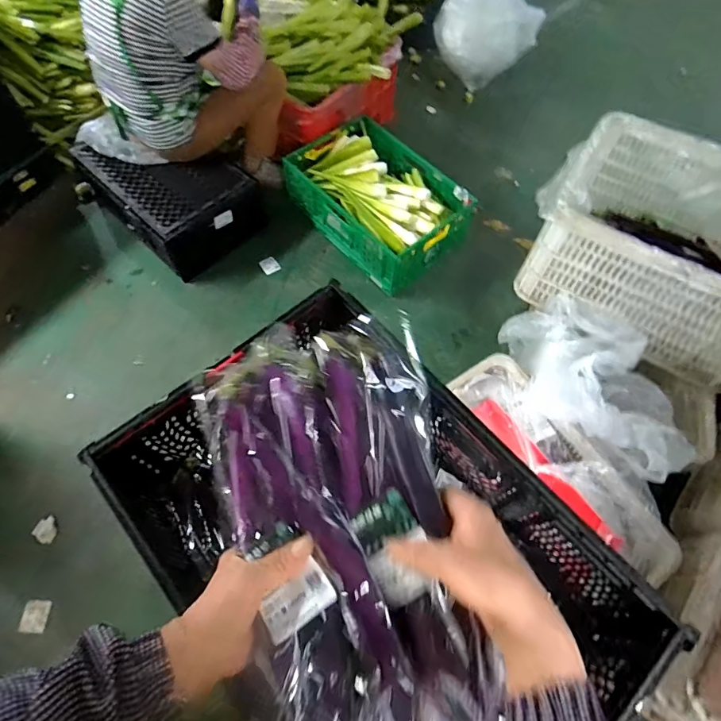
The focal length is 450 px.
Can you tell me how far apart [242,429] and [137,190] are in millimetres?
1601

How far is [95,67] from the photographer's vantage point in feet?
4.977

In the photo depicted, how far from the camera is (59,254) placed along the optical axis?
1.871 metres

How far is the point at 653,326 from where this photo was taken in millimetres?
1159

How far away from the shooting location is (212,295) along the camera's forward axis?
5.739 ft

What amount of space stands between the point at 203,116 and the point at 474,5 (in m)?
1.580

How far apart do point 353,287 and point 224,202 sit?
575mm

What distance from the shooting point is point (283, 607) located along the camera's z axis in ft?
1.234

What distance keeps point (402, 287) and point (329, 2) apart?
1.254 m

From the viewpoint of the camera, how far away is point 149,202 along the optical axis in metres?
1.623

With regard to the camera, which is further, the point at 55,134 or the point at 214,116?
the point at 55,134

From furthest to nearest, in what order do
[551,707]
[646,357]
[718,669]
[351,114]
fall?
[351,114] → [646,357] → [718,669] → [551,707]

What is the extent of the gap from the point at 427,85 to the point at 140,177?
1.557m

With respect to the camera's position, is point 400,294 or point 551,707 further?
point 400,294

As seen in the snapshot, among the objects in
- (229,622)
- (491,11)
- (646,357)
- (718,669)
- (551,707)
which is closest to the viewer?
(551,707)

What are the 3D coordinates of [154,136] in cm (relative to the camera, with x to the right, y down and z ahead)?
(-71.0, -77.0, 156.2)

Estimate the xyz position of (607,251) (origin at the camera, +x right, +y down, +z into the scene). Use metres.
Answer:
(0.579, -0.256, 1.062)

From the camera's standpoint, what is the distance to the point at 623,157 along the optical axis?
125.9 centimetres

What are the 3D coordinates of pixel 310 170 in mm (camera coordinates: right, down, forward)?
(-196, -750, 1789)

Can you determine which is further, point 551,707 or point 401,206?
point 401,206

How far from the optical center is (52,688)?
0.304 m

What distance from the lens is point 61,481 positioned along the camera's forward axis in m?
1.365

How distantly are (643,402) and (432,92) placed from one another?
6.445 feet
